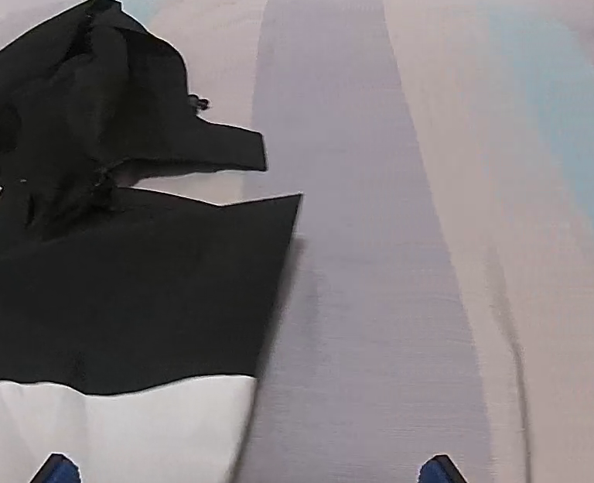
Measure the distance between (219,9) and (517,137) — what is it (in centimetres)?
39.7

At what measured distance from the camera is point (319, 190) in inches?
13.79

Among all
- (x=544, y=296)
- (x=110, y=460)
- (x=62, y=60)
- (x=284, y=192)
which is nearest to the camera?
(x=110, y=460)

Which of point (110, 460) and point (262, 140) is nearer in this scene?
point (110, 460)

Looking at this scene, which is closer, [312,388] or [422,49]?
[312,388]

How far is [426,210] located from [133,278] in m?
0.207

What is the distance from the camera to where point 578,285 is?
11.25 inches

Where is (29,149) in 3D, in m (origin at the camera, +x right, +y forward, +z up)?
(-0.223, 0.350, 0.088)

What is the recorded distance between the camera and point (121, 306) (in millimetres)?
251

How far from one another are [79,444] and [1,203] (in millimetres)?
224

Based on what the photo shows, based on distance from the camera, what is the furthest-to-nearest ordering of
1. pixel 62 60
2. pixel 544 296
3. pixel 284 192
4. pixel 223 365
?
pixel 62 60 > pixel 284 192 > pixel 544 296 > pixel 223 365

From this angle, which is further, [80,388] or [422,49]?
[422,49]

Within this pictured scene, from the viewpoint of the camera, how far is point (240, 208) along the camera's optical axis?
0.284 meters

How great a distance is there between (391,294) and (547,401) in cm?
11.4

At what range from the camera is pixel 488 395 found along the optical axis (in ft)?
0.756

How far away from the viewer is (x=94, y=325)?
0.801ft

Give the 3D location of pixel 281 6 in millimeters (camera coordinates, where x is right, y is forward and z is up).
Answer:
(-13, 565, 311)

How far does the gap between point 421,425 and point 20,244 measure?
0.281 m

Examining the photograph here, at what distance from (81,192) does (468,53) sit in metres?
0.452

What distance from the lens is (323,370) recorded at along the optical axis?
0.243m

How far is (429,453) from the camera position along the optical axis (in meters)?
0.209

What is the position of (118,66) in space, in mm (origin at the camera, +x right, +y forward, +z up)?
(-164, 409, 174)

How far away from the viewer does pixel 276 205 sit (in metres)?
0.284
